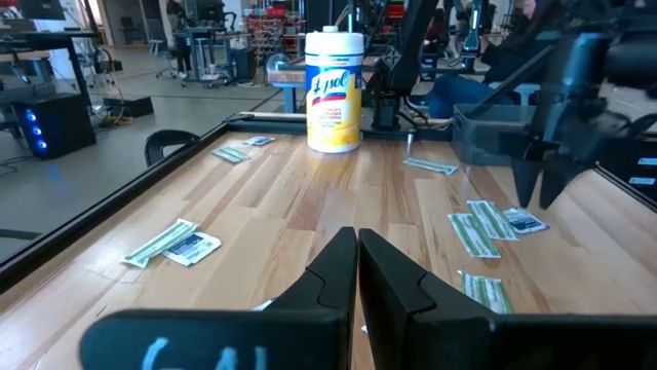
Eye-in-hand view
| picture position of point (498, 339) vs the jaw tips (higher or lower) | lower |
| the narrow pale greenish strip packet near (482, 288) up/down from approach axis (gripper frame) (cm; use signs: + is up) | -14.5 |
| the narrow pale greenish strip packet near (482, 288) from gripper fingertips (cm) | 26.5 |
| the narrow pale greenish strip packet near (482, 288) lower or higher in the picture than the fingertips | lower |
